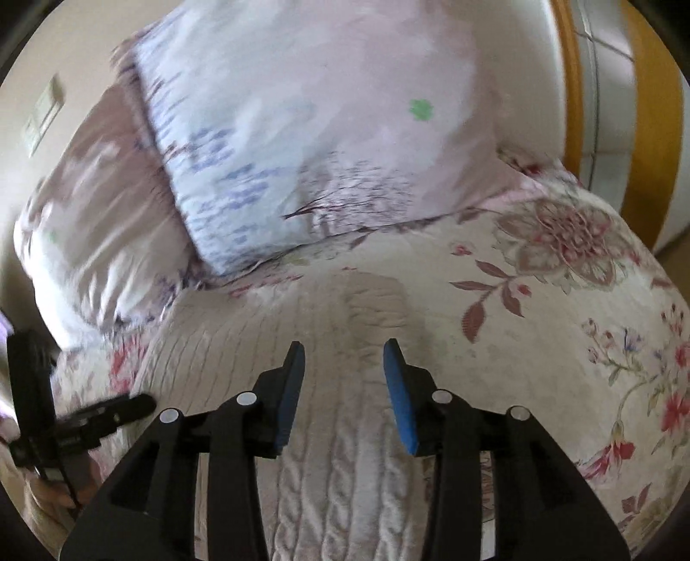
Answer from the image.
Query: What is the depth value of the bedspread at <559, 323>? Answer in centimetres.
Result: The camera is 16 centimetres from the bedspread at <559, 323>.
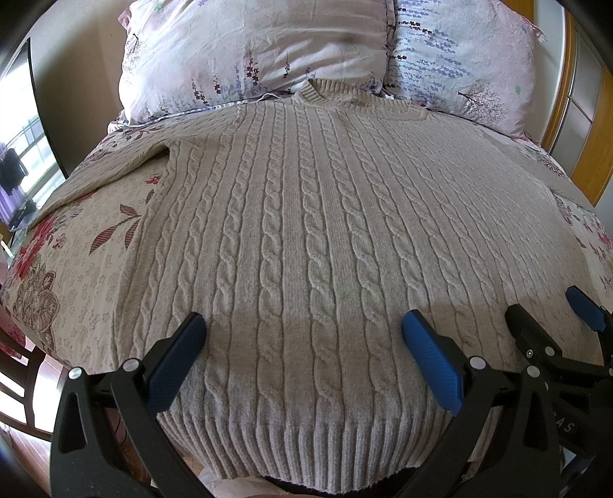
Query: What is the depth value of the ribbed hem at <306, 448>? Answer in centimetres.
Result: The camera is 7 centimetres from the ribbed hem at <306, 448>.
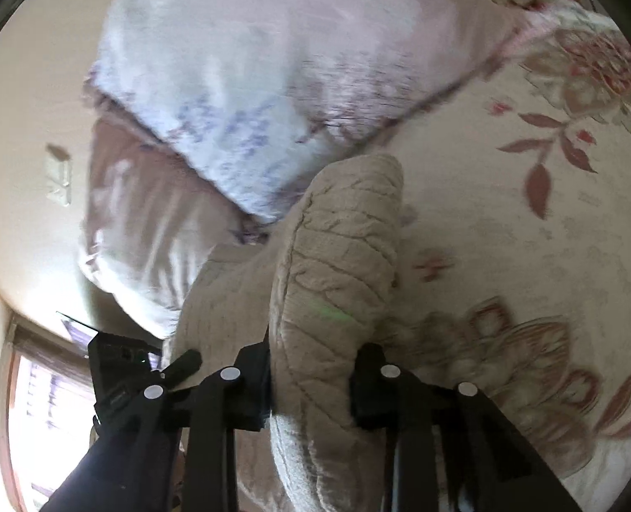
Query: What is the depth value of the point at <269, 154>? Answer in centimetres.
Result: The camera is 25 centimetres from the point at <269, 154>.
